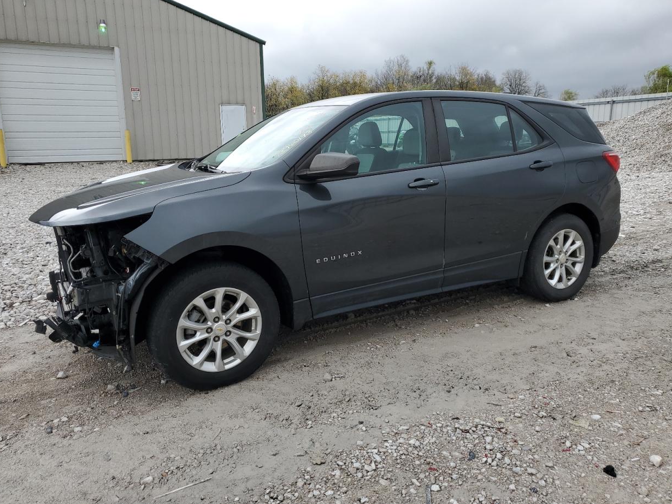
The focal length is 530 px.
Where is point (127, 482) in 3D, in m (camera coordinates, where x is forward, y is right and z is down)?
(2.51, -0.98, 1.09)

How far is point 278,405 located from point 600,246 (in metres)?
3.35

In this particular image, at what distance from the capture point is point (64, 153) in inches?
618

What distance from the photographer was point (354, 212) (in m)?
3.59

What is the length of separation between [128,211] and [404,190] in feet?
6.03

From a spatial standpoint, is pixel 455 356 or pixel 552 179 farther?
pixel 552 179

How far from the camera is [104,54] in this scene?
1569 centimetres

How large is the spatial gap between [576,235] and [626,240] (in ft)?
8.47

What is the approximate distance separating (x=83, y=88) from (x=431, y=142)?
14700 millimetres

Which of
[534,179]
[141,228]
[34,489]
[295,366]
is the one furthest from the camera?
[534,179]

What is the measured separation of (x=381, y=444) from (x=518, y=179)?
2.53m

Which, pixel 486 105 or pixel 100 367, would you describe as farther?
pixel 486 105

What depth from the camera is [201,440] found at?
111 inches

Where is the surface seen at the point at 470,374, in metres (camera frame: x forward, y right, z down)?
(3.43, 0.87, 0.79)

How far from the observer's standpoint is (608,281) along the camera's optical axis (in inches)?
205

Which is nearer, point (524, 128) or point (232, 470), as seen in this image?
point (232, 470)

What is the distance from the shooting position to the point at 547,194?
440cm

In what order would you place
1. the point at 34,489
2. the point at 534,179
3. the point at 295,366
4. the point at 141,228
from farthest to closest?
the point at 534,179 > the point at 295,366 > the point at 141,228 > the point at 34,489

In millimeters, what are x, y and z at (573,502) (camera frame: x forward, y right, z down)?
(2280, 1015, 1069)

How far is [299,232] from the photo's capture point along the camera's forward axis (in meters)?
3.41

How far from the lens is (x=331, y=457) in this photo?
2.63 m

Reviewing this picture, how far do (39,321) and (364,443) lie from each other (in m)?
2.06

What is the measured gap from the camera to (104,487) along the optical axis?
8.15ft
